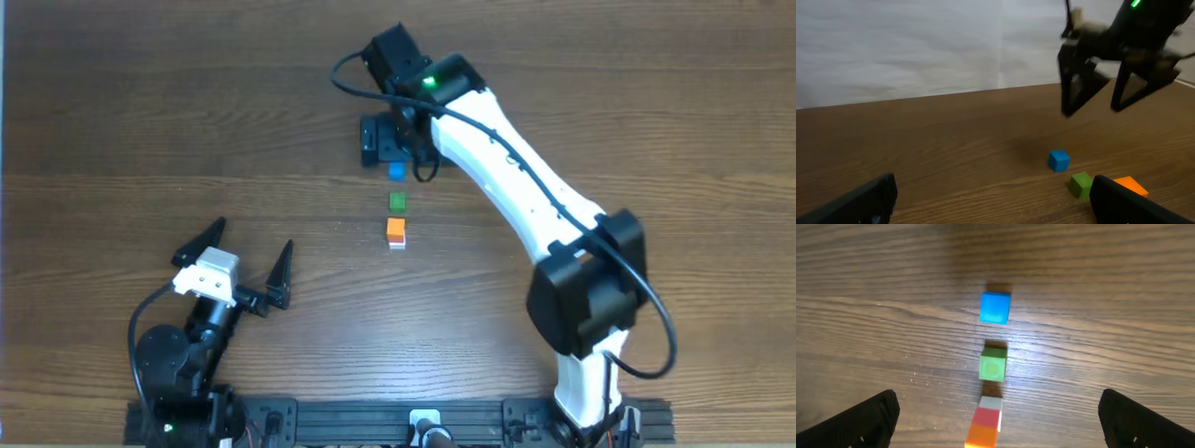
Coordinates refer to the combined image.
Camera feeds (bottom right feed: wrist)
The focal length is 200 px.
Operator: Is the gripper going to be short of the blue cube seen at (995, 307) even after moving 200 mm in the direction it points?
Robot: no
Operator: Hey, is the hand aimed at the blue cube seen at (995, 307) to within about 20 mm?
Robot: yes
